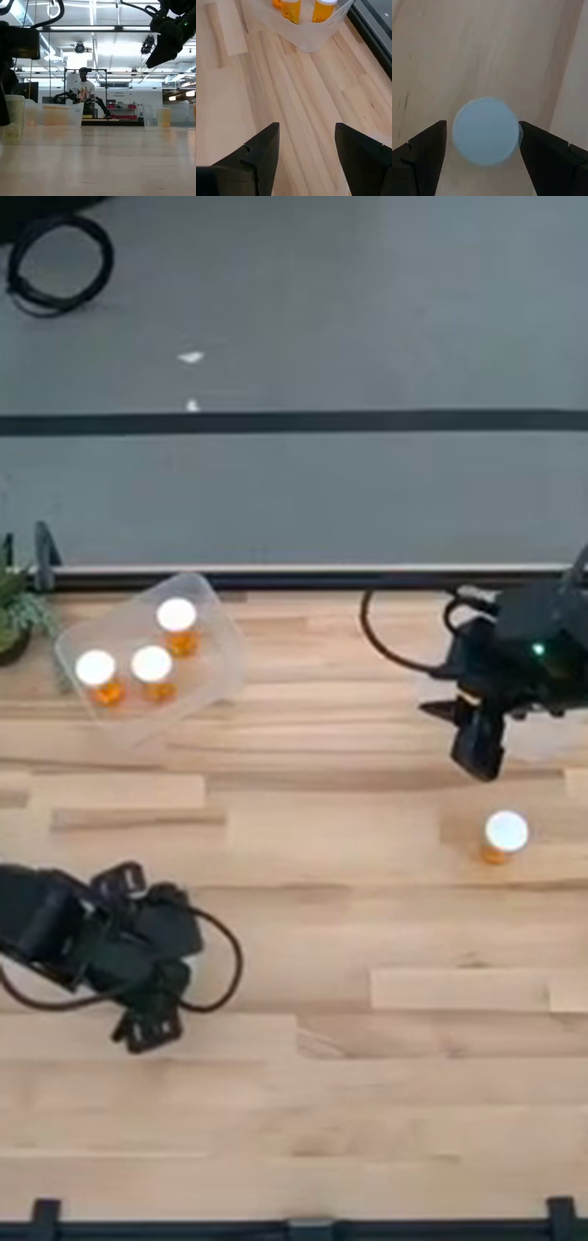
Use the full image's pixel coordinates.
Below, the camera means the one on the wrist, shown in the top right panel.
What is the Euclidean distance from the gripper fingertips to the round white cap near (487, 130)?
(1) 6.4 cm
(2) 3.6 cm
(2)
